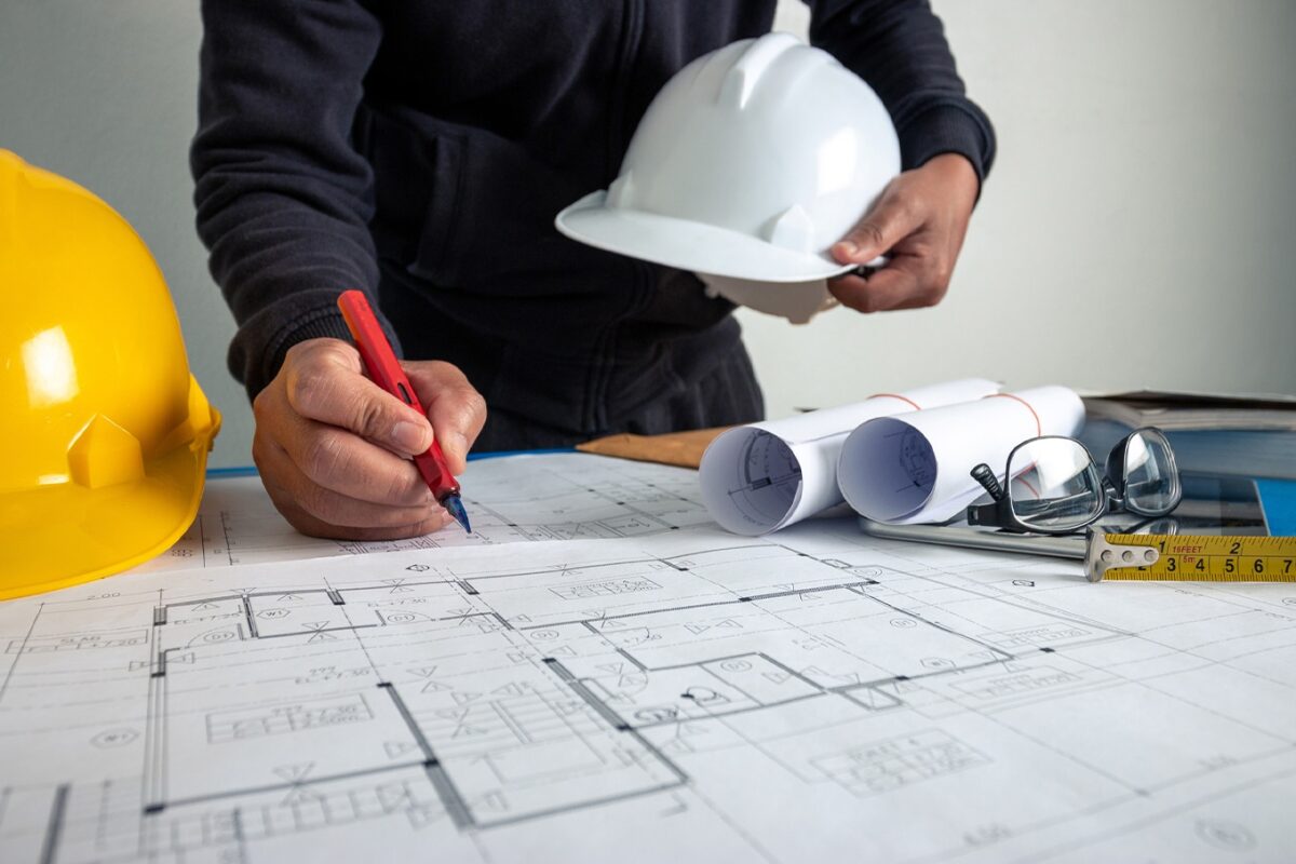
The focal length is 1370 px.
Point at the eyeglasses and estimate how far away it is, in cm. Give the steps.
Pixel: (1078, 483)
Edges: (970, 507), (1177, 468)
Size in the image = √((1177 − 970)² + (507 − 468)²) = 211 px
Actual size ≈ 11.6 cm
Depth = focal length × actual size / size in the image = 1370 × 11.6 / 211 = 75.3 cm
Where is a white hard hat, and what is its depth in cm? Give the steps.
Pixel: (746, 166)
Edges: (572, 239), (883, 109)
Size in the image = √((883 − 572)² + (239 − 109)²) = 337 px
Actual size ≈ 22.2 cm
Depth = focal length × actual size / size in the image = 1370 × 22.2 / 337 = 90.2 cm
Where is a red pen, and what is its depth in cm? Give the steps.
Pixel: (402, 391)
Edges: (348, 293), (469, 531)
Size in the image = √((469 − 348)² + (531 − 293)²) = 267 px
Actual size ≈ 14.5 cm
Depth = focal length × actual size / size in the image = 1370 × 14.5 / 267 = 74.4 cm
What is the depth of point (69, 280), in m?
0.707
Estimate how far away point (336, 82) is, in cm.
92.7
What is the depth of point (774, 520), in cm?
77.2
